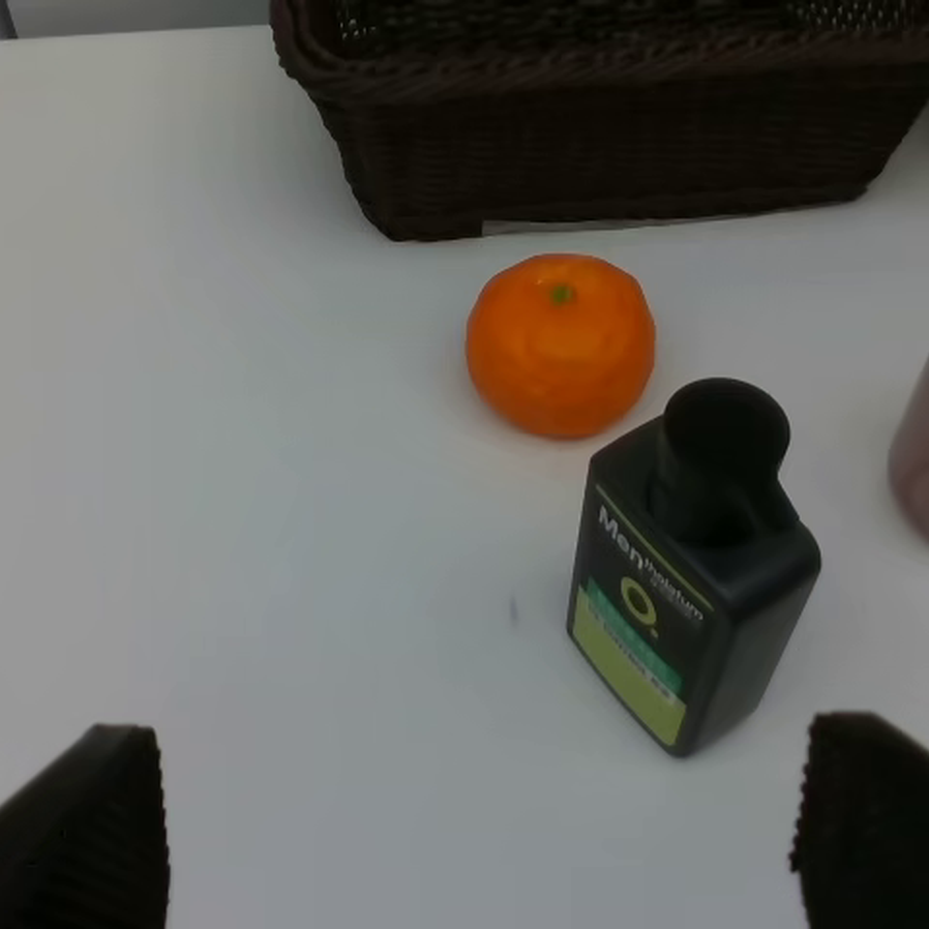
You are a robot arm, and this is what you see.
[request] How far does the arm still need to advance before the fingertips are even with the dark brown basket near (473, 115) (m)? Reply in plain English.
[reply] In the gripper's forward direction, the gap from the tips to the dark brown basket near (473, 115) measures 0.388 m.
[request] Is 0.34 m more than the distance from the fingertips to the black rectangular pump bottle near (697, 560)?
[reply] yes
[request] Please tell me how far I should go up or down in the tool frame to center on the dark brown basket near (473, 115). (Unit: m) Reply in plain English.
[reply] Looking through the wrist camera, the vertical separation between the gripper's forward line and the dark brown basket near (473, 115) is 0.022 m up.
